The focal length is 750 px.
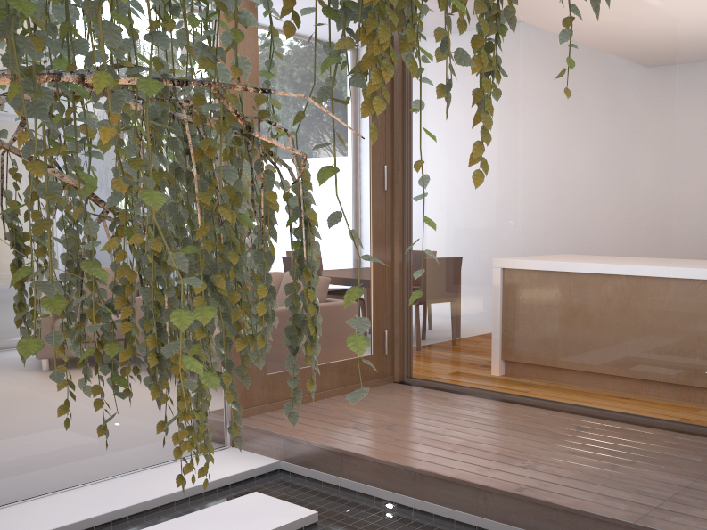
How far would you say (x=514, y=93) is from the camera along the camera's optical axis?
13.4 feet

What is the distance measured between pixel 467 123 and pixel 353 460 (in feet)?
6.56

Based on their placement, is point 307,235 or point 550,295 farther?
point 550,295

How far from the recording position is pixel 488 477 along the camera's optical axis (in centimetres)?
295

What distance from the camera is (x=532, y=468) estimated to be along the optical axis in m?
2.98

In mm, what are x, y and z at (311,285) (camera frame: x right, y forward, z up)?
(-64, 1292, -34)

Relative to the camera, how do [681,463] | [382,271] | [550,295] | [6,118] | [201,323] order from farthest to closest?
[382,271] > [550,295] > [6,118] > [681,463] > [201,323]

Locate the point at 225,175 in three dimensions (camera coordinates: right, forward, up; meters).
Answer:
(-0.17, 1.18, 0.13)

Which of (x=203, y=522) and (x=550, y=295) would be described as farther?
(x=550, y=295)

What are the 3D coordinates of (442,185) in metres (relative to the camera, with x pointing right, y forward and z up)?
(0.49, 4.51, 0.47)

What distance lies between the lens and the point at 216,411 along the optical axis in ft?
13.4

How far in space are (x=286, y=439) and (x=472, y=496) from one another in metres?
1.15

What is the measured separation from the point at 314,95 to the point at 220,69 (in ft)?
10.7

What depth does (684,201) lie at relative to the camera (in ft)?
10.9

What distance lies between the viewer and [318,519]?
10.4 feet

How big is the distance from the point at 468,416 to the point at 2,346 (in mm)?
1965

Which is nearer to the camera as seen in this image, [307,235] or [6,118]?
[307,235]

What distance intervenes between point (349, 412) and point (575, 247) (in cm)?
146

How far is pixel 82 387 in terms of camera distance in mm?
1831

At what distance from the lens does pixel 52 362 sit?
361 centimetres

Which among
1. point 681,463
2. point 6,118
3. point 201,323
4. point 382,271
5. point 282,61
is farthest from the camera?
point 382,271

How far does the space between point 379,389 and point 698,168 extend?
2.30 m

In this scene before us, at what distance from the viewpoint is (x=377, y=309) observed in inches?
185
